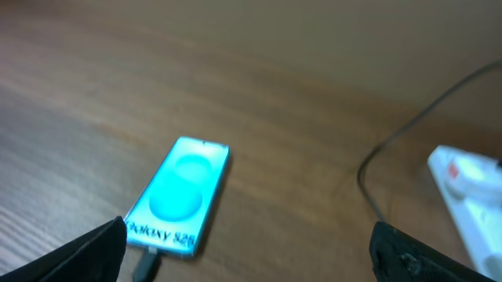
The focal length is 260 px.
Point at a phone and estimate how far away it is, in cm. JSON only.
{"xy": [166, 218], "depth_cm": 23.0}
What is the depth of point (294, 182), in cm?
30.2
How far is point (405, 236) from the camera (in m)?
0.078
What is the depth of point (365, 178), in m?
0.329
